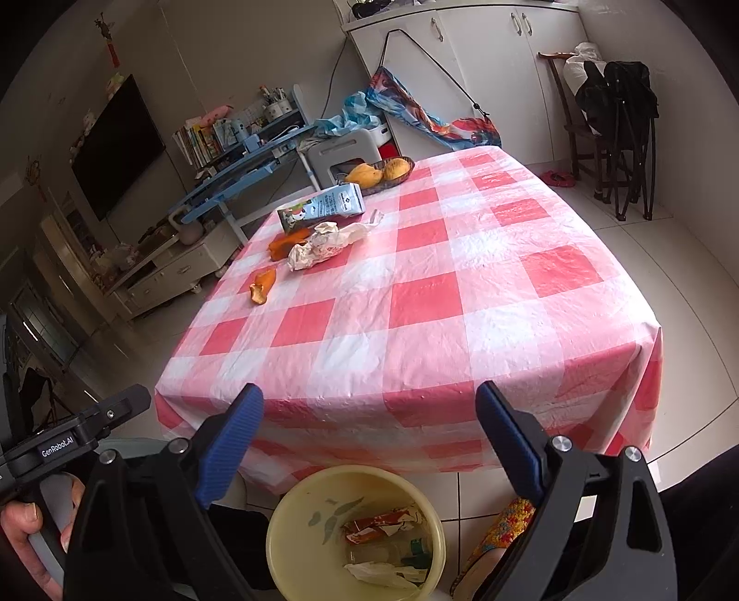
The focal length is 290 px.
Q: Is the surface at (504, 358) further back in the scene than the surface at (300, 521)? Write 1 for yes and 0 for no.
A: 0
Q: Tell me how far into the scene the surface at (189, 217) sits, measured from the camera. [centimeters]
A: 112 centimeters.
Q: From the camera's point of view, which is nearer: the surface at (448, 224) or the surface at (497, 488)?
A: The surface at (448, 224).
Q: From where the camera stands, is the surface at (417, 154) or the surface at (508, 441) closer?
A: The surface at (508, 441).
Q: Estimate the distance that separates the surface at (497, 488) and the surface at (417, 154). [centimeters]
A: 131 centimeters.
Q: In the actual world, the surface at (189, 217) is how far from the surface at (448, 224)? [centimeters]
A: 132 centimeters.
